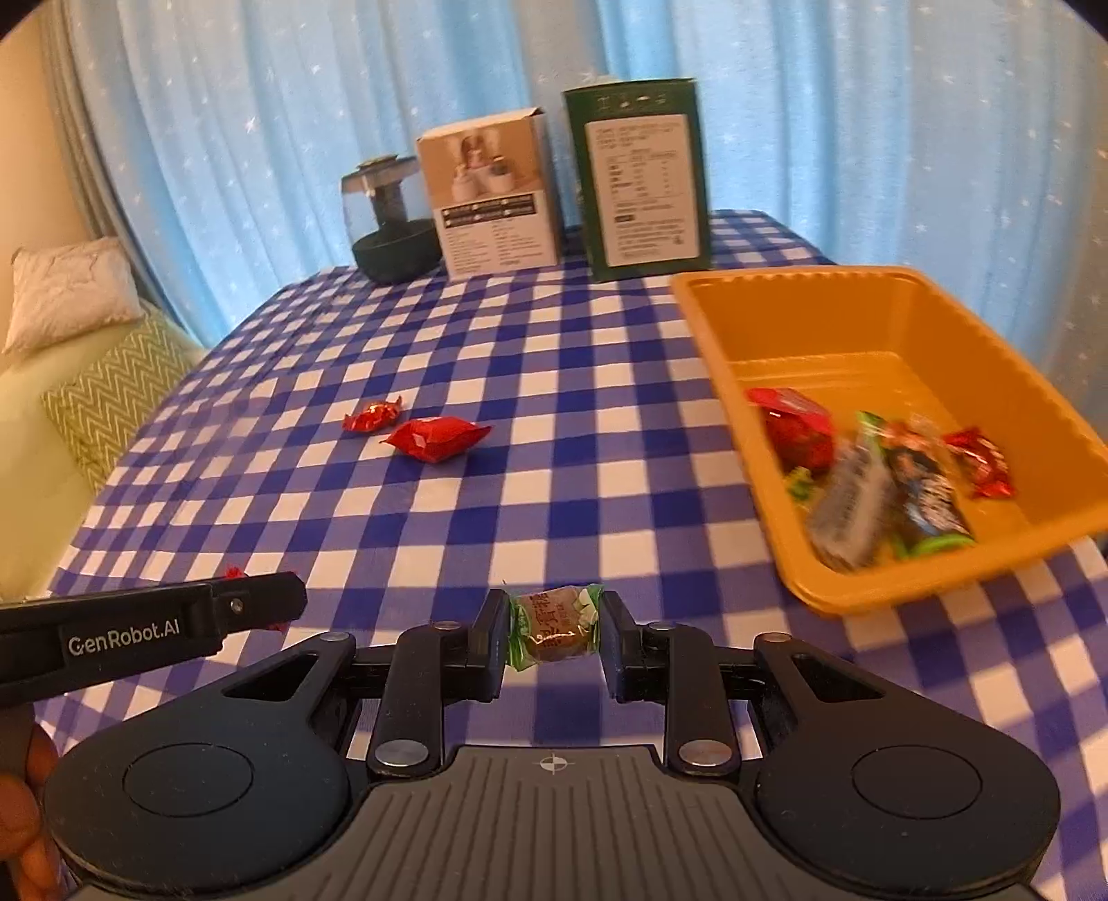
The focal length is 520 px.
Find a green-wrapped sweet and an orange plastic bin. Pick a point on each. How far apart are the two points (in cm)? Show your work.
Green-wrapped sweet: at (552, 626), depth ≈ 12.7 cm
Orange plastic bin: at (818, 326), depth ≈ 34.0 cm
Difference in the image plane ≈ 25.0 cm
Depth difference = 34.0 − 12.7 = 21.3 cm
Straight-line distance = √(difference in the image plane² + depth difference²) = √(25.0² + 21.3²) = 32.8 cm
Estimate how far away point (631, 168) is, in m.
0.42
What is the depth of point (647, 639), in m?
0.10
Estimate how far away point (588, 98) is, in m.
0.37
